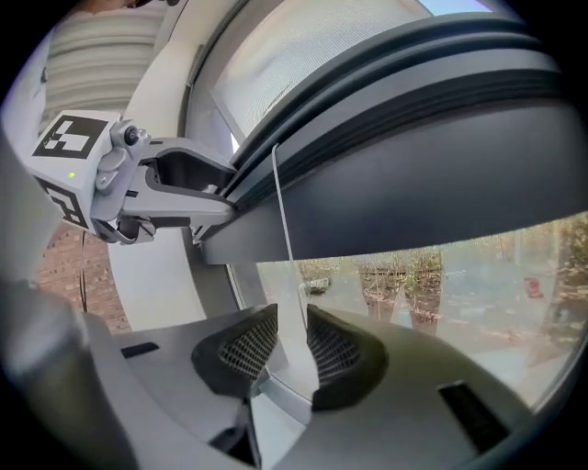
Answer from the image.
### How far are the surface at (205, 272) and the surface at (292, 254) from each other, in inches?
15.8 in.

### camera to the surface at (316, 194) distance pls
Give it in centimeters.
9.2 cm.

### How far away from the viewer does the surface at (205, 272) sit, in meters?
0.393 m.

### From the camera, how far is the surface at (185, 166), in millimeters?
119 mm.

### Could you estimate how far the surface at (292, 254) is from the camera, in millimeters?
119 mm.

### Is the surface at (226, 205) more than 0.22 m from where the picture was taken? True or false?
False.

